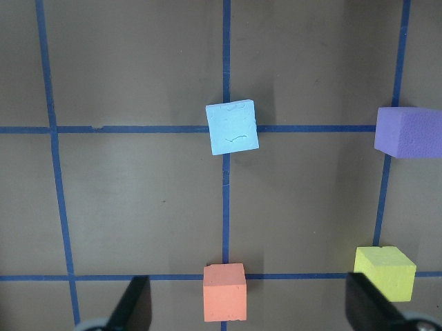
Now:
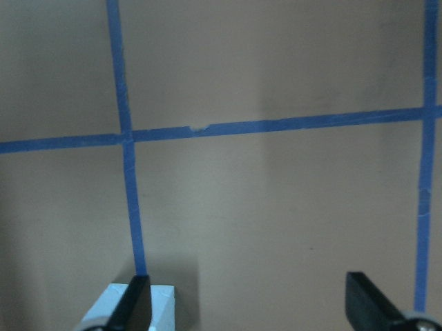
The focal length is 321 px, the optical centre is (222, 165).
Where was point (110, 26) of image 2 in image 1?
[43, 63]
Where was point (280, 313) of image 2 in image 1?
[146, 239]
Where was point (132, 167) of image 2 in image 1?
[56, 148]
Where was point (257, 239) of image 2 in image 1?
[132, 194]
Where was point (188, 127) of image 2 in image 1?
[90, 126]
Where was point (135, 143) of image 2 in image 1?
[58, 134]
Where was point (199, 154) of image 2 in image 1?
[97, 142]
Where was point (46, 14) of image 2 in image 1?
[3, 52]
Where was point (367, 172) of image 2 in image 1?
[194, 159]
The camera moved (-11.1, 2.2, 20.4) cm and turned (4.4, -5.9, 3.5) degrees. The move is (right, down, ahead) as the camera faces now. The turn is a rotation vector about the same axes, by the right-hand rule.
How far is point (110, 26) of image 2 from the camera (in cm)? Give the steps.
Match in image 1: (43, 63)
Lens distortion: small
Without the rotation = (43, 63) rotated by (-4.4, 5.9, -3.5) degrees = (82, 103)
Shift in y = 103 - 26 = 77 px
Pixels from centre = 103 - 165 = -62 px
Depth = (focal length * move down - pixels from centre * move ahead) / shift = (321 * 2.2 - (-62) * 20.4) / 77 = (706.2 - (-1264.8)) / 77 = 1971 / 77 = 25.6 cm
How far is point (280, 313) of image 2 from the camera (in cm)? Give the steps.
Match in image 1: (146, 239)
Lens distortion: small
Without the rotation = (146, 239) rotated by (-4.4, 5.9, -3.5) degrees = (184, 267)
Shift in x = 184 - 280 = -96 px
Pixels from centre = 184 - 222 = -38 px
Depth = (focal length * move right - pixels from centre * move ahead) / shift = (321 * (-11.1) - (-38) * 20.4) / (-96) = (-3563.1 - (-775.2)) / (-96) = -2787.9 / (-96) = 29.0 cm
